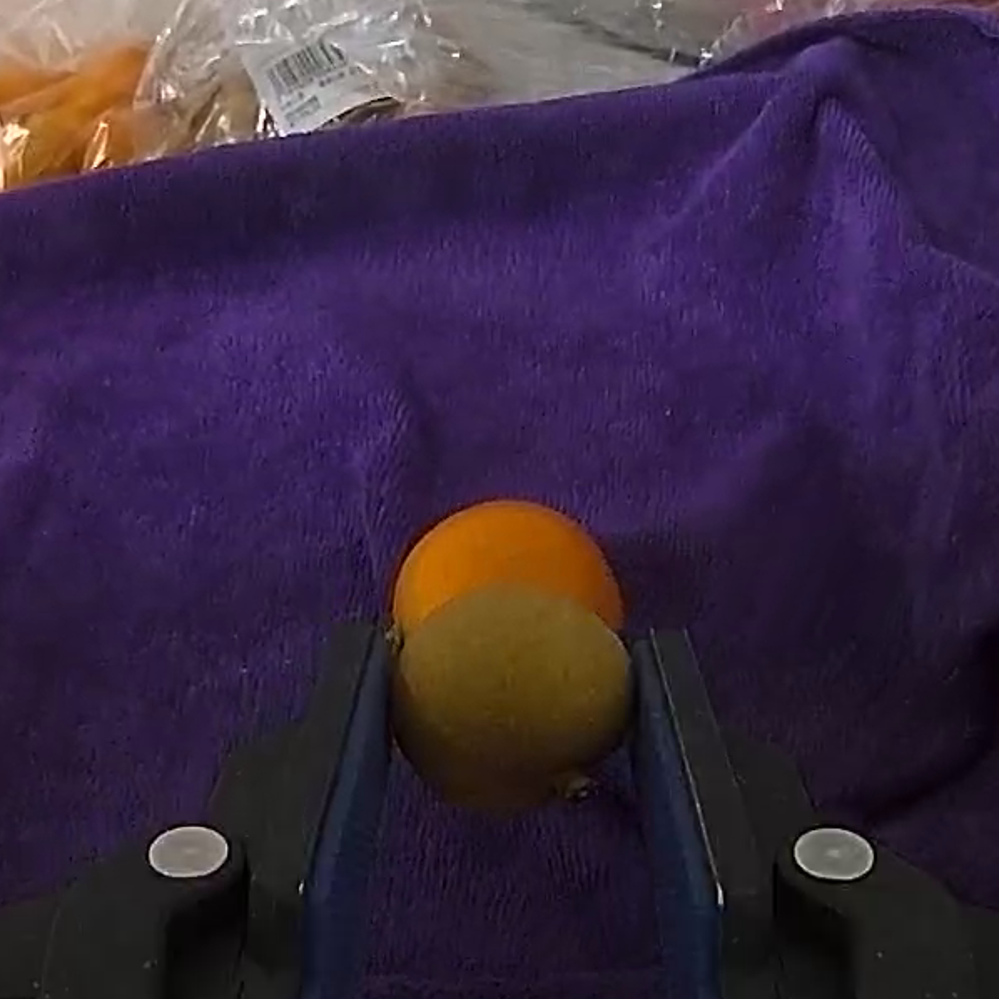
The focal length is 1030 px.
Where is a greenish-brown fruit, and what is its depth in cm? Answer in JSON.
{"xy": [513, 689], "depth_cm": 10.5}
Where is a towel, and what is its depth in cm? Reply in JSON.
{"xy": [96, 440], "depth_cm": 22.5}
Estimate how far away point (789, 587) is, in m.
0.17
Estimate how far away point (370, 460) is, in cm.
20.5
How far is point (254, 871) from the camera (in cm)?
7.4
